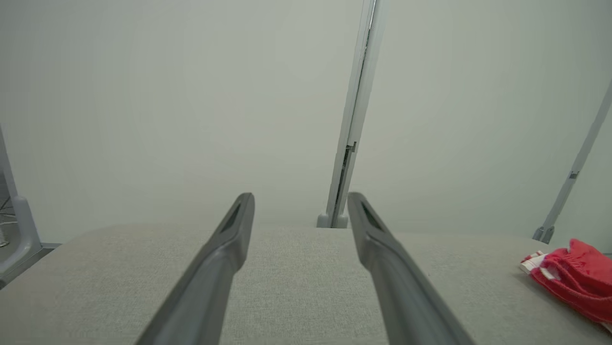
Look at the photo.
From where the camera stands, is point (551, 212) or point (136, 219) closer? Return JSON.
Answer:
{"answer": "point (136, 219)"}
Give an estimate of the distance between point (71, 227) and point (290, 36). Give it in m. Roughly is fine. Return JSON.
Answer:
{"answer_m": 0.87}
Report the point-to-point distance between point (499, 323) and point (547, 91). Give it in m. Roughly is fine. Return JSON.
Answer:
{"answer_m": 0.92}
